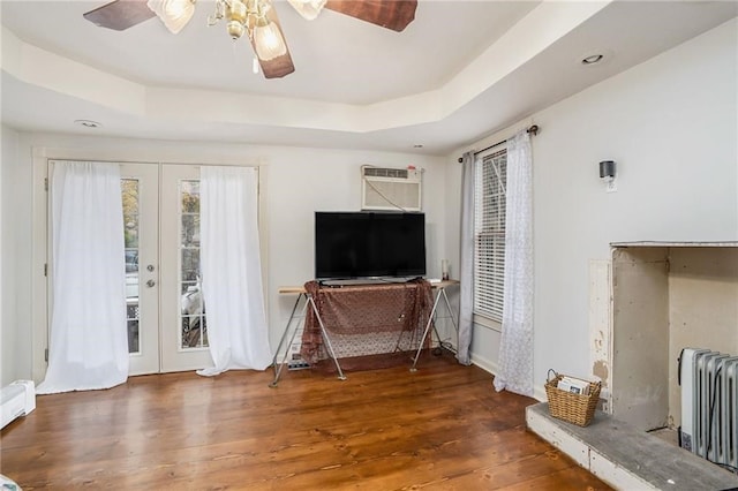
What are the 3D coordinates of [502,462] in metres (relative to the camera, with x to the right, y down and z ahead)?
(0.80, 1.30, 2.07)

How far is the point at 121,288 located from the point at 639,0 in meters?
4.25

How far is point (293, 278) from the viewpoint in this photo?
382cm

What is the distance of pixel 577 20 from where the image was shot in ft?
5.52

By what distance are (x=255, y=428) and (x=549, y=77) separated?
310 cm

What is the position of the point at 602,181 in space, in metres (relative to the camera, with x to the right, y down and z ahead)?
(1.58, -0.43, 2.34)

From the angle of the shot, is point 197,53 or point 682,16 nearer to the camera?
point 682,16

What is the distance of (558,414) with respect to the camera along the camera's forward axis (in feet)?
7.39

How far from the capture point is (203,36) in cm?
213

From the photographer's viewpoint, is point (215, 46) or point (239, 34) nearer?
point (239, 34)

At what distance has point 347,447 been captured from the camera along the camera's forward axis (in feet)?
7.28

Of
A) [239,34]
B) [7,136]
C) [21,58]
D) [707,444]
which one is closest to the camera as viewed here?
[239,34]

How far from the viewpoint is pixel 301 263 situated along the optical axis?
3840 mm

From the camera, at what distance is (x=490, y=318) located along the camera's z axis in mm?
3498

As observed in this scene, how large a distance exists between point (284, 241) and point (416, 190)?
1641mm

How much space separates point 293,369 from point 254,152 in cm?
232

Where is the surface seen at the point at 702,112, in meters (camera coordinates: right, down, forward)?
(1.74, -0.69, 1.80)

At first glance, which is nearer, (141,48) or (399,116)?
(141,48)

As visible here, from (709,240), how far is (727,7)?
1.09 m

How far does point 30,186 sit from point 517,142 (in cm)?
439

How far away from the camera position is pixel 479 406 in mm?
2777

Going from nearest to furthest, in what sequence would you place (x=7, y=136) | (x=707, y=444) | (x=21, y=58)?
(x=707, y=444) < (x=21, y=58) < (x=7, y=136)

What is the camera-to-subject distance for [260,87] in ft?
9.41
